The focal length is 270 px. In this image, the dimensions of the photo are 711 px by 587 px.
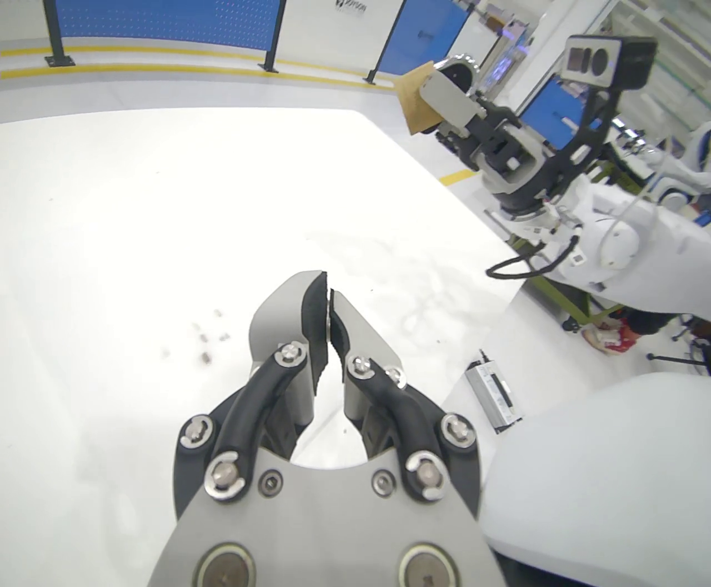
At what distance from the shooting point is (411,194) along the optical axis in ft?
1.829

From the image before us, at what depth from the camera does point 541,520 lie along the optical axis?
176 millimetres

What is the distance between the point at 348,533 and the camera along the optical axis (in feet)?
0.176

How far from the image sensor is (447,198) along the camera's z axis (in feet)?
2.000

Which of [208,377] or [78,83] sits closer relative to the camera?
[208,377]

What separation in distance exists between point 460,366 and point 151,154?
0.501 m

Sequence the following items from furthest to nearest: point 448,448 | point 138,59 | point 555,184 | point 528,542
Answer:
1. point 138,59
2. point 555,184
3. point 528,542
4. point 448,448

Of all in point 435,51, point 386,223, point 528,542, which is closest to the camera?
point 528,542

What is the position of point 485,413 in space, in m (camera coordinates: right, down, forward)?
(0.638, 0.498, 1.109)

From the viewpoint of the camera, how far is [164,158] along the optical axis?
1.154 feet

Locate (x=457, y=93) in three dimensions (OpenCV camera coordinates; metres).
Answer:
(0.091, -0.153, 0.192)

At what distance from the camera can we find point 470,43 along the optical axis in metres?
3.395

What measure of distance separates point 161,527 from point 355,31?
3.519 metres

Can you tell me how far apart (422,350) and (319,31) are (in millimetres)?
3027

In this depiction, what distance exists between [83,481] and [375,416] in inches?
8.69

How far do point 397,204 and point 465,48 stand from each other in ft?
15.357

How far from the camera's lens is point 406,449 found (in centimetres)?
6.3

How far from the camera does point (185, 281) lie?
0.878 ft

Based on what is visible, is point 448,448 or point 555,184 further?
point 555,184

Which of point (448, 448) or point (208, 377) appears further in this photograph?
point (208, 377)

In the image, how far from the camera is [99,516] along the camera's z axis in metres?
0.157

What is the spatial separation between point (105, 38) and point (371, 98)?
2236mm

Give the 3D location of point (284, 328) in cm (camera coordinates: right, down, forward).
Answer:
(-1.9, 1.2, 9.9)
